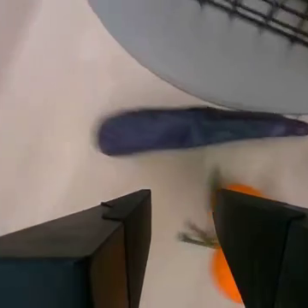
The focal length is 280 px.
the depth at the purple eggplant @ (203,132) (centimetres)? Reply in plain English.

The range from the camera to the purple eggplant @ (203,132) is 25.8 cm.

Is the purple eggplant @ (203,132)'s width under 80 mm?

yes

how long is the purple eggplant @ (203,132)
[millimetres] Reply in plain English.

From one end to the other, the purple eggplant @ (203,132) is roughly 176 mm.

